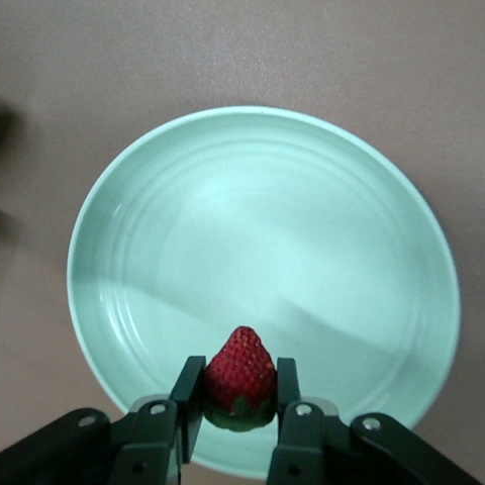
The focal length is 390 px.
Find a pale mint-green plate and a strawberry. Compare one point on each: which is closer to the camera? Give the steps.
Pale mint-green plate: pixel (260, 217), depth ~ 20.2 cm
Strawberry: pixel (239, 374), depth ~ 13.6 cm
Compare the depths: 13.6 < 20.2
Closer to the camera: strawberry
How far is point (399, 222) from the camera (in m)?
0.182
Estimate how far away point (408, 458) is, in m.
0.095
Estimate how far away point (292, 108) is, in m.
0.190
